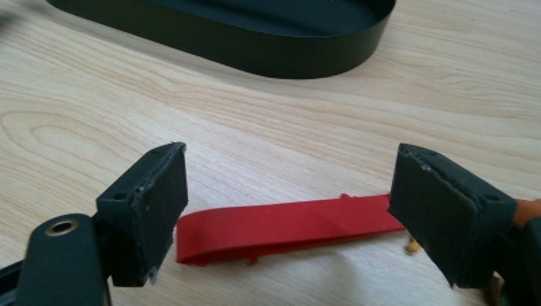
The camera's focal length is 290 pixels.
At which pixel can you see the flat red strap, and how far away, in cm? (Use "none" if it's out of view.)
<290, 227>, 11.2 centimetres
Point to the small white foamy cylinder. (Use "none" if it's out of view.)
none
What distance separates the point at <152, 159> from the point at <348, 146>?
About 10.6 centimetres, straight-line.
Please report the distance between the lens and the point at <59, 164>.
Somewhere near 13.5 centimetres.
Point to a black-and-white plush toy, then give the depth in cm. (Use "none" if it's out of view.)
none
